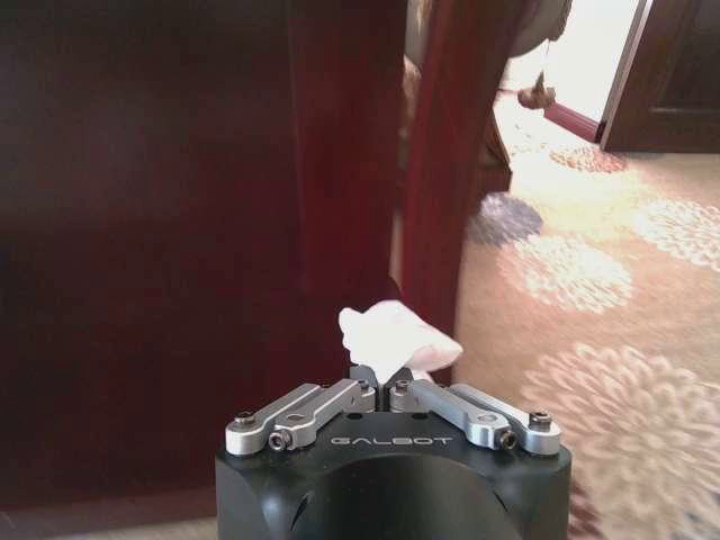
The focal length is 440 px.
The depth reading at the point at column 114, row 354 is 80.0 centimeters.
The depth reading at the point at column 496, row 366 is 88.4 centimeters.
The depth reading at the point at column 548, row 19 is 103.0 centimeters.
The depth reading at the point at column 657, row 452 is 72.4 centimeters.
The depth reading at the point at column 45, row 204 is 77.5 centimeters.
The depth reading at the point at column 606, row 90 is 178.9 centimeters.
